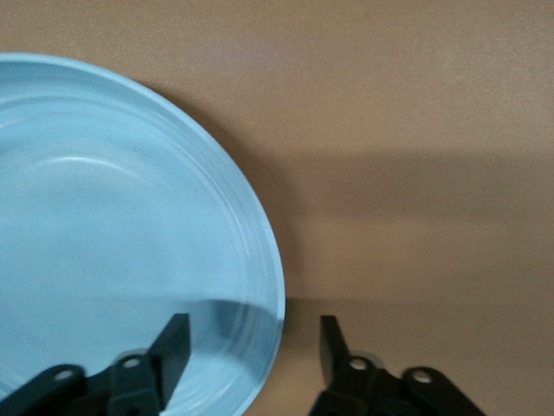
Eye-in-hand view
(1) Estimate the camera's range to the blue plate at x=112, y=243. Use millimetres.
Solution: Roughly 160 millimetres.
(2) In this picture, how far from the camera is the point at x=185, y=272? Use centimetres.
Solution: 16.2 centimetres from the camera.
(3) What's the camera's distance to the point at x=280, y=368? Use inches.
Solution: Somewhere near 7.1 inches.
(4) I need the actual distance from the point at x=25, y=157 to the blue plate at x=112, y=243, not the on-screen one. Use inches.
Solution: About 2.1 inches.
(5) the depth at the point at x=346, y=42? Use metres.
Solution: Roughly 0.139 metres.
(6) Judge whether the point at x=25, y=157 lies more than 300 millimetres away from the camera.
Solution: no
